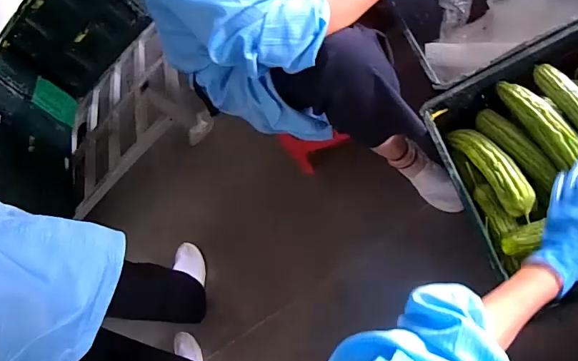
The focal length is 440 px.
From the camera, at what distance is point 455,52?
99.8 cm

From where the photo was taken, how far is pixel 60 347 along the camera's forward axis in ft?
2.623

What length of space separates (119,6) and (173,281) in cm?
152.9

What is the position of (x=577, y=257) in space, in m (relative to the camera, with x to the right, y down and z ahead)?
(0.318, 0.096, 0.415)

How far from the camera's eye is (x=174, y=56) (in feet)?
2.952

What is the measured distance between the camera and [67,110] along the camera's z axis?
2.207 meters

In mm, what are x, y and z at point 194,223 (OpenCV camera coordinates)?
(-347, 155, 1580)

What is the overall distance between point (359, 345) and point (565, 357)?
46.9 cm

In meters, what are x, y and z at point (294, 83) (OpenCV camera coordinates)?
(0.006, -0.156, 0.709)

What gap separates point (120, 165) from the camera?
1709 mm

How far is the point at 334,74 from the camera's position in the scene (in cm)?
62.8

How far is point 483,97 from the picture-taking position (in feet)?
2.543

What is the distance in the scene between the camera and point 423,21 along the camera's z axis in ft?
3.533

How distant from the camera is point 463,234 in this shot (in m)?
0.961
